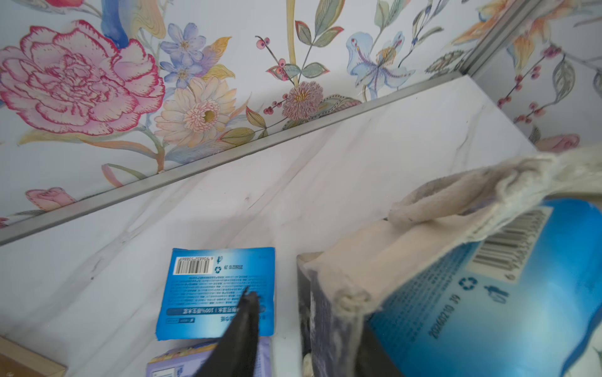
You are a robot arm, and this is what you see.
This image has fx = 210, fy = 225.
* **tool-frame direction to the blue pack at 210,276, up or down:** Down.
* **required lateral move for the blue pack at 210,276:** Left.
